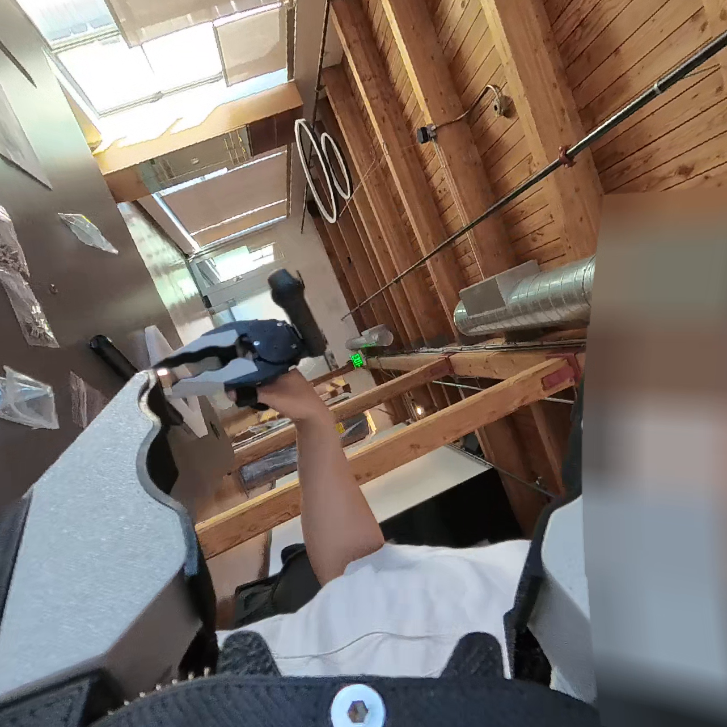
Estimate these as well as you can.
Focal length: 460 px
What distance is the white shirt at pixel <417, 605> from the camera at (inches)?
12.8 in.

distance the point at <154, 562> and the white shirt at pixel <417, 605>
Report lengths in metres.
0.305 m.

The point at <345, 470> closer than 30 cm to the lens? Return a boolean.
False

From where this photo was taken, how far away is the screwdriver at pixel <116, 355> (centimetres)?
43.5 cm.

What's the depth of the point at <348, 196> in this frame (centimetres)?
466.8 cm.

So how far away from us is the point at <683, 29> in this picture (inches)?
85.6 in.

